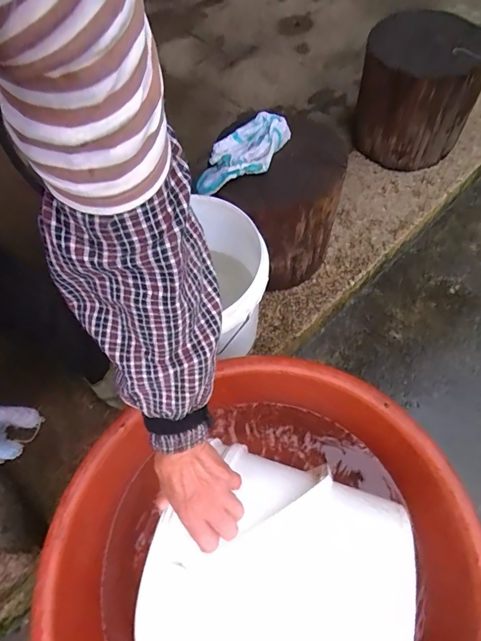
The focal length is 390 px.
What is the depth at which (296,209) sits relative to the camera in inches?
29.00

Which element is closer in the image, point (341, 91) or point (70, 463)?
point (70, 463)

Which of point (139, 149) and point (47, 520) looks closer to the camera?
point (139, 149)

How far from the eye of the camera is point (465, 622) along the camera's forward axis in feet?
1.453

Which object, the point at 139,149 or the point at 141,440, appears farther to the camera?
the point at 141,440

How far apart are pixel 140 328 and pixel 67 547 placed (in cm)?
38.3

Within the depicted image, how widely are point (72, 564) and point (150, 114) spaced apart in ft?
1.778

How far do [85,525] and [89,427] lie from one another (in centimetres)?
28.4

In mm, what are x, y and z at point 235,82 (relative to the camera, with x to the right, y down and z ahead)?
(-19, -908, 1493)

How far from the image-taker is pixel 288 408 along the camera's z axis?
2.203 ft

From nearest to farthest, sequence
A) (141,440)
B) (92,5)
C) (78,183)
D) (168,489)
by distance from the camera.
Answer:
(92,5)
(78,183)
(168,489)
(141,440)

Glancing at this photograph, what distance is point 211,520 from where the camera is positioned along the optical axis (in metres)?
0.395

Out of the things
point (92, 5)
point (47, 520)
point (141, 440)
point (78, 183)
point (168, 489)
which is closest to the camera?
point (92, 5)

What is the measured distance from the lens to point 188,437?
391mm

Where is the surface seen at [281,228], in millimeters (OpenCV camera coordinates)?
(80, -179, 762)

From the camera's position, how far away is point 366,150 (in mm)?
1112

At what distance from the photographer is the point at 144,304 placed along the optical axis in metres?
0.277

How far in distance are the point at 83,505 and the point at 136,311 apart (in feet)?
1.237

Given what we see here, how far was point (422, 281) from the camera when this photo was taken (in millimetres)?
1012

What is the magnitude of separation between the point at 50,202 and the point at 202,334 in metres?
0.147

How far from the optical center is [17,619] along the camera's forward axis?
0.704 m

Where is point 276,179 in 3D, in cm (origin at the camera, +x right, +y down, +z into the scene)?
(7.2, -28.3, 78.3)

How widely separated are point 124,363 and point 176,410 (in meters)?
0.069
